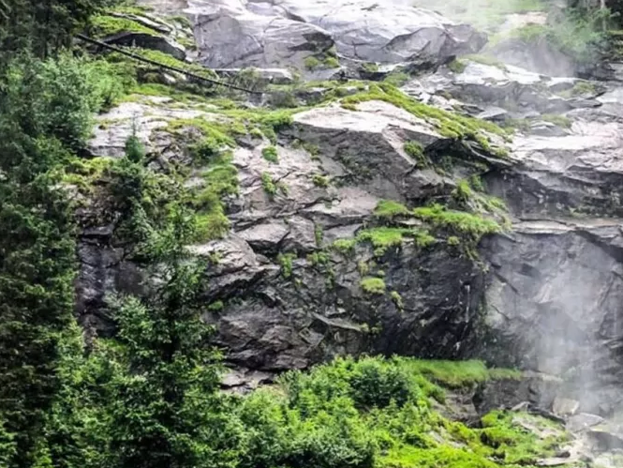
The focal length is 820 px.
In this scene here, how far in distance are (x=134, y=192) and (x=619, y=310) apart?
20040 mm

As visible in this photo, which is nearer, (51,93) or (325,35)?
(51,93)

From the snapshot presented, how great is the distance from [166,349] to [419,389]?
56.3 ft

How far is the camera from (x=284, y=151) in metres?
34.7

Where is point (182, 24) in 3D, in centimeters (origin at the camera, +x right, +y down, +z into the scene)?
(-720, -1198, 4816)

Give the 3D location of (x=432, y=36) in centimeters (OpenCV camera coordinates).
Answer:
(751, -1225, 4996)

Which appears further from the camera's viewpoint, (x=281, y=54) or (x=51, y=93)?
(x=281, y=54)

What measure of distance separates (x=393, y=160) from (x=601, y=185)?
9960 millimetres

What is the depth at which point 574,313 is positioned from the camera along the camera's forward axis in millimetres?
33962

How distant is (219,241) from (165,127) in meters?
6.24

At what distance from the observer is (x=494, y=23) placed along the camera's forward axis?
56.3 m

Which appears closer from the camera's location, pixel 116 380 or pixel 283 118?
pixel 116 380

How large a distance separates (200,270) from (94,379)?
9.24ft

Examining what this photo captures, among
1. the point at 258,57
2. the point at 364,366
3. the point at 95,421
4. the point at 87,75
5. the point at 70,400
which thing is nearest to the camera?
the point at 95,421

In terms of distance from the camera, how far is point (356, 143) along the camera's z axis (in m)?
34.9

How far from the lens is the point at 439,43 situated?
4954cm

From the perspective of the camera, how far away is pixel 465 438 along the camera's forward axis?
2783 cm

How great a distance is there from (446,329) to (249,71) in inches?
727

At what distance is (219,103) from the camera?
129ft

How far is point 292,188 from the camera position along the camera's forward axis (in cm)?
3315

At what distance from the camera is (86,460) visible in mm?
13289

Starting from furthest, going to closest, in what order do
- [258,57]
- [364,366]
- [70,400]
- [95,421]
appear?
[258,57]
[364,366]
[70,400]
[95,421]

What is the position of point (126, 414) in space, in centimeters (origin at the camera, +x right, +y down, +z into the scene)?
(-270, 269, 1322)
